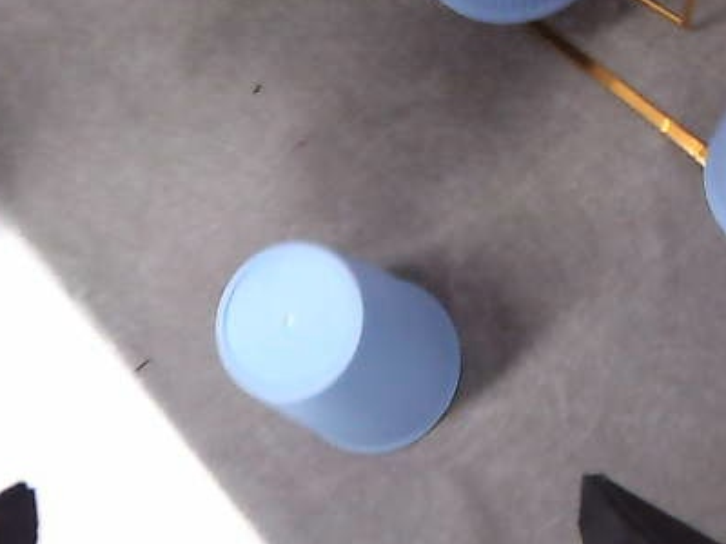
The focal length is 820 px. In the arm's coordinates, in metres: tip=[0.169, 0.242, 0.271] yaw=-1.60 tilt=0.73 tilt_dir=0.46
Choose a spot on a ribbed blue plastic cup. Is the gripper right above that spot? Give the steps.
Ribbed blue plastic cup: pixel (343, 347)
Spot straight below the gripper: (533, 525)
Error right in the picture ≈ -0.044 m
Error up in the picture ≈ 0.056 m
Picture right, in the arm's axes = (cos(yaw), sin(yaw)) = (cos(-1.60), sin(-1.60)) = (-0.029, -1.000)
Picture up, in the arm's axes = (-sin(yaw), cos(yaw)) = (1.000, -0.029)
Move = error right × picture right + error up × picture up = -0.044 × (-0.029, -1.000) + 0.056 × (1.000, -0.029) = (0.057, 0.042) m
New position = tip + move = (0.169, 0.242) + (0.057, 0.042) = (0.226, 0.284) m
Distance to move = √(0.057² + 0.042²) = 0.071 m
Lined up (within 0.02 m)? 0.071 ≥ 0.02, so no
